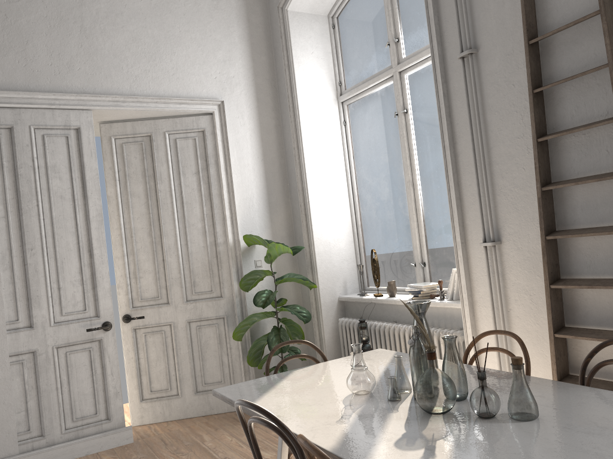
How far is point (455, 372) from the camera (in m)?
2.118
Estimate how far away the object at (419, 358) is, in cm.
223.0
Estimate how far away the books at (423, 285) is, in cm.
426.4
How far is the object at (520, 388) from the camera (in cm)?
188.0
